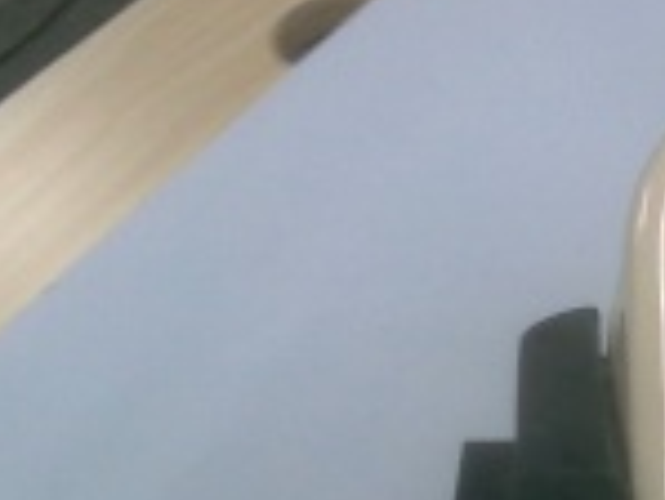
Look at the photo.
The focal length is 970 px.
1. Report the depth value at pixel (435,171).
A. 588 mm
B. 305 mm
B. 305 mm
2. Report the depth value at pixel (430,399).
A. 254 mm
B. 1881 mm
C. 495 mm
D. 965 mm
A. 254 mm
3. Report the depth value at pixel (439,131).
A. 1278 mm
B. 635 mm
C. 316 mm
C. 316 mm
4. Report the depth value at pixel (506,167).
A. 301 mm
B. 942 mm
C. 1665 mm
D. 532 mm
A. 301 mm
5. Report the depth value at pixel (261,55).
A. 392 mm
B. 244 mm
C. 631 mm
A. 392 mm
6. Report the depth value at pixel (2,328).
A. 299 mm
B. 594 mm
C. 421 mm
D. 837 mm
A. 299 mm
